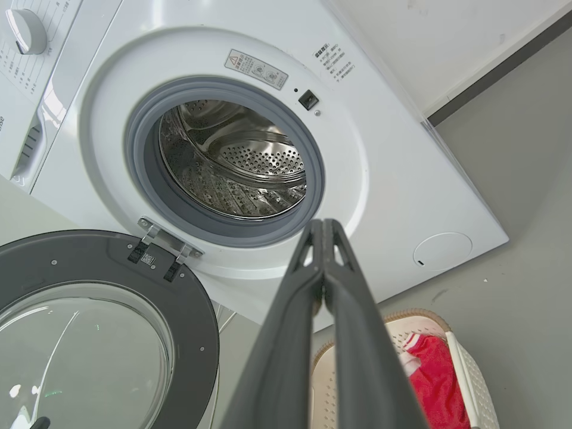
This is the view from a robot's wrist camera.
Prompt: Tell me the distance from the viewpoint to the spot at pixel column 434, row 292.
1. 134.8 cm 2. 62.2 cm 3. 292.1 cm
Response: 2

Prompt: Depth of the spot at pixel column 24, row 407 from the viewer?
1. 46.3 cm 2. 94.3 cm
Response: 1

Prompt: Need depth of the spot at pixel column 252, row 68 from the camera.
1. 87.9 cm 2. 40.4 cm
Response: 2

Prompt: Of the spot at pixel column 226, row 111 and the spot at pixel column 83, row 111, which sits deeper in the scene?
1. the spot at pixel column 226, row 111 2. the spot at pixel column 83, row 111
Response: 1

